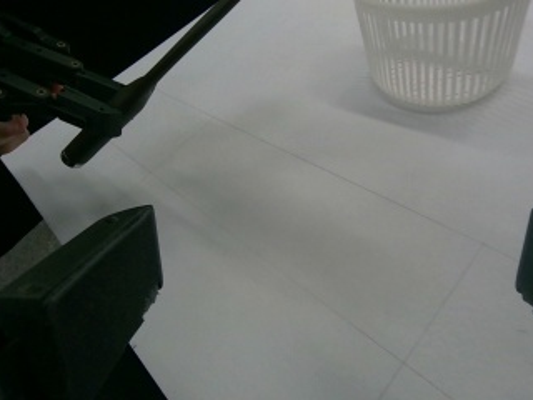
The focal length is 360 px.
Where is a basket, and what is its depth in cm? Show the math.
Pixel: (438, 50)
Edge pixels: (367, 55), (515, 55)
Size in the image = 515 − 367 = 148 px
True size ≈ 11.8 cm
Depth = focal length × true size / size in the image = 360 × 11.8 / 148 = 28.7 cm
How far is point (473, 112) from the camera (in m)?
0.304
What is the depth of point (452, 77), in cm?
28.4
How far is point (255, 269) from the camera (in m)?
0.272
